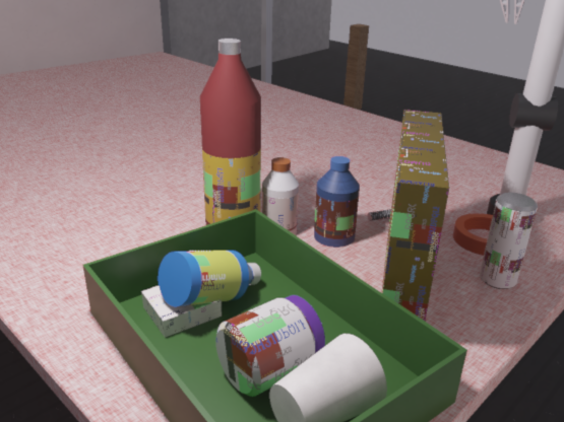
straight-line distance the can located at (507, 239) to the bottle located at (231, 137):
41 cm
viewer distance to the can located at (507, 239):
74 cm
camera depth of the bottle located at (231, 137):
78 cm
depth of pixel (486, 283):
79 cm
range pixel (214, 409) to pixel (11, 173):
75 cm
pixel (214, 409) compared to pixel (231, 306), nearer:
pixel (214, 409)
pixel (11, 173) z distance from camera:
110 cm
